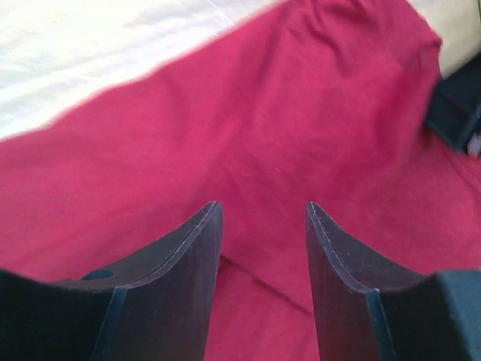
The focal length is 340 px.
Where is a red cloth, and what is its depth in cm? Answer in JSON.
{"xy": [299, 109], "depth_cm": 24.4}
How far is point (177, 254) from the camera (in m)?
0.088
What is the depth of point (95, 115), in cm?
20.0
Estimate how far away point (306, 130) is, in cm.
24.5
